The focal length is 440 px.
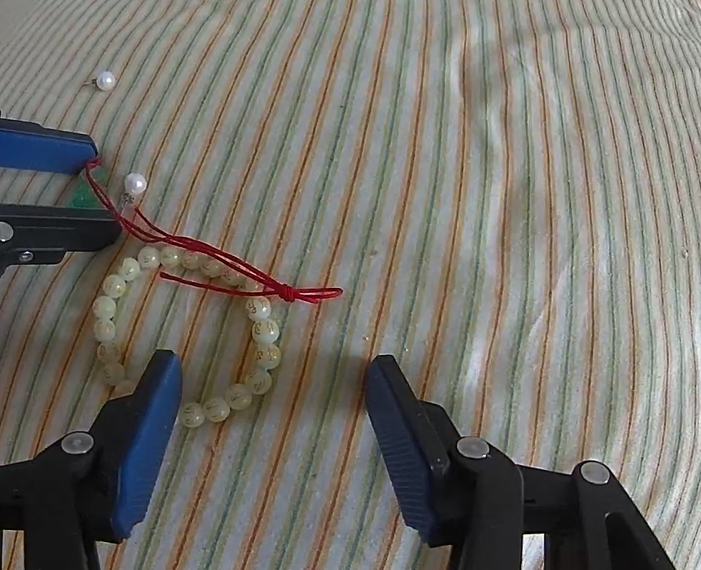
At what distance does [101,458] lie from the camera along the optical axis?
0.066 metres

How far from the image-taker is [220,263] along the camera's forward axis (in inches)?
5.33

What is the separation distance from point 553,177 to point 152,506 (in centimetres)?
17.7

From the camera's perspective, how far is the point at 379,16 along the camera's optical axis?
175 mm

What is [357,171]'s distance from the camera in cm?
14.8

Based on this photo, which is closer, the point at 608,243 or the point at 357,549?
the point at 357,549

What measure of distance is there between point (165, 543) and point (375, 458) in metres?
0.067

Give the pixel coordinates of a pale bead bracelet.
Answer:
[107,328]

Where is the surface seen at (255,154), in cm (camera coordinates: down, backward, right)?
(-4.7, -15.0, -3.3)

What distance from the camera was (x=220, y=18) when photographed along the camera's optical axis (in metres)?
0.174

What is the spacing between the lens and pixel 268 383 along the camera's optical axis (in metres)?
0.124

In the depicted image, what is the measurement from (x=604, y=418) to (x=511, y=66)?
0.144 meters

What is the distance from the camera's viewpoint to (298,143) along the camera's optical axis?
0.497 feet

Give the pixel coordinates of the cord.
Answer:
(287,292)

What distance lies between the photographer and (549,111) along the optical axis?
0.532ft

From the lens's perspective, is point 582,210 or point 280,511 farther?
point 582,210

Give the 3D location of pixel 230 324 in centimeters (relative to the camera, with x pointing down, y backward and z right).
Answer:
(1.2, -13.0, -3.6)

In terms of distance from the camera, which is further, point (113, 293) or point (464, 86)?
point (464, 86)

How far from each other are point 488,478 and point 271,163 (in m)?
0.121

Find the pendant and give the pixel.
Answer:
(82,196)
